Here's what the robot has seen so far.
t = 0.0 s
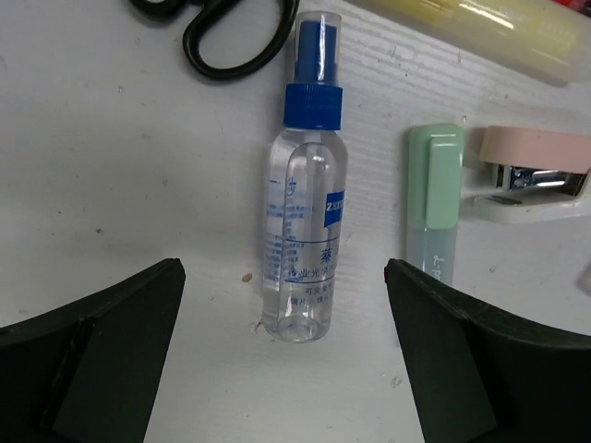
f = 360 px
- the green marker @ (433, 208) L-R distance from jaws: 0.066 m right
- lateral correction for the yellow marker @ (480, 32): 0.080 m right
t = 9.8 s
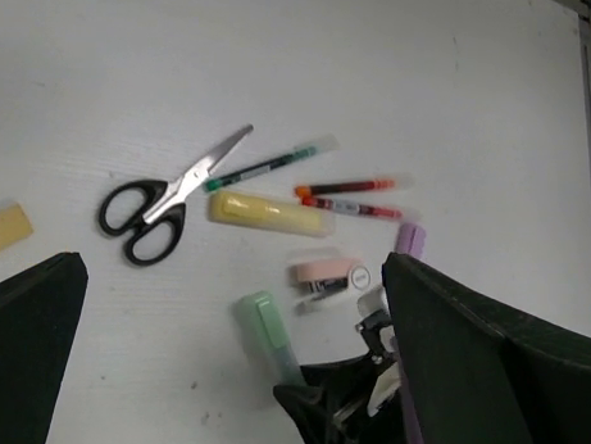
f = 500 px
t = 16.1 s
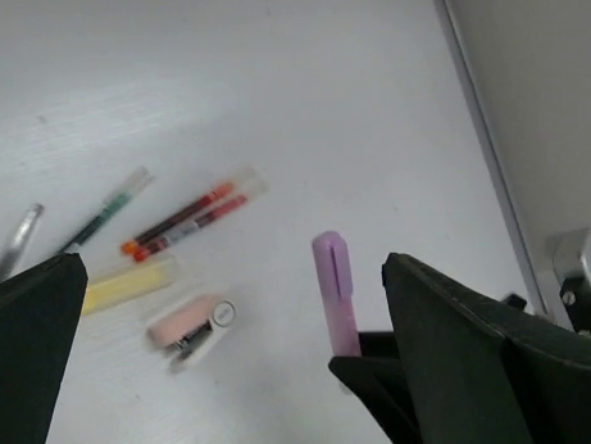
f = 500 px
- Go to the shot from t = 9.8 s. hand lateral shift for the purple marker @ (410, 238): 0.164 m right
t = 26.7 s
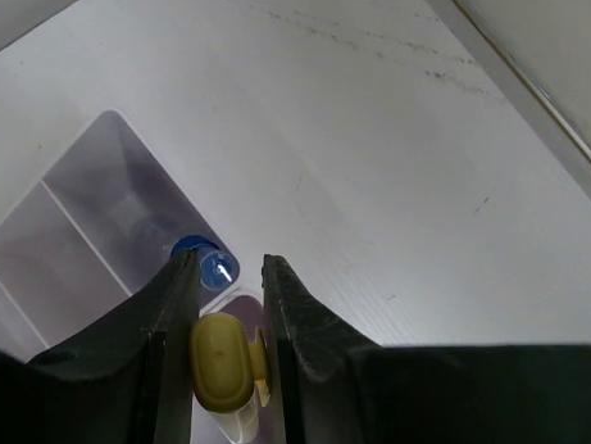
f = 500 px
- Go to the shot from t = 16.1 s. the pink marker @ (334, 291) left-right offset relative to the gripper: 0.061 m right
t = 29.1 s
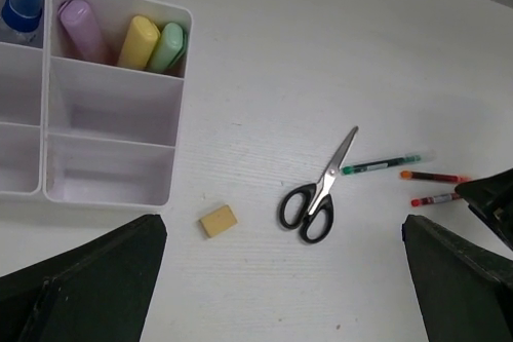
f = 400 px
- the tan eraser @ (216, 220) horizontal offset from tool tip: 0.077 m left
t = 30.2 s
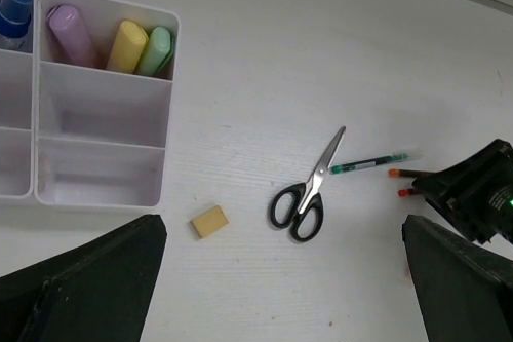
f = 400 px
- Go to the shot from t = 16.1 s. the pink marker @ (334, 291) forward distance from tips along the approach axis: 0.090 m
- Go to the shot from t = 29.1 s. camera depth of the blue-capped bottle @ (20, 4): 0.275 m
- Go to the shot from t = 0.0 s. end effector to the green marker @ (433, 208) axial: 0.025 m
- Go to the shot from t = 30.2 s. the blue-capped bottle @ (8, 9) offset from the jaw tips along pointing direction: 0.188 m
